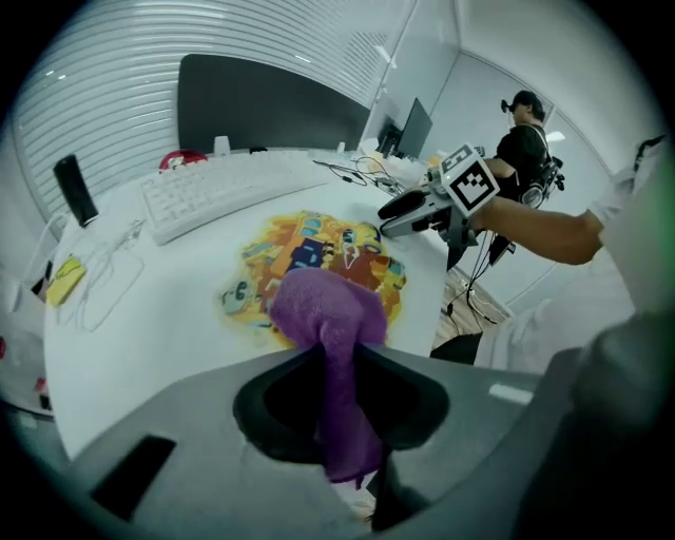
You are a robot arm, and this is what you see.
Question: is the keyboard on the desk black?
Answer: No, the keyboard is white.

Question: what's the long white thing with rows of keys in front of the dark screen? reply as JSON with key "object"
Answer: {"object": "keyboard"}

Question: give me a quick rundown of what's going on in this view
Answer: A gripper is holding a purple cloth over a white desk that has a keyboard, a dark monitor and a yellow-orange printed mat or picture on it. Another handheld gripper with a black-and-white marker reaches in from the right, held by someone's arm. In the background, a person in a black cap and dark shirt stands near another monitor.

Question: Could you work out the distance between the surface at (x=407, y=349) and the surface at (x=462, y=188)? Tell me briefly.
Answer: They're about 21.3 centimeters apart.

Question: What is the distance between the surface at (x=269, y=169) and the cloth at (x=325, y=315), measured point to point? Tell me briefly.
Answer: Around 28.2 centimeters.

Question: Checking: how far is the cloth at (x=325, y=315) from my camera right now? Tell me briefly.
Answer: 10.2 centimeters.

Question: Next: the surface at (x=269, y=169) or the surface at (x=462, y=188), which is closer to the camera? Tell me briefly.
Answer: The surface at (x=462, y=188) is closest.

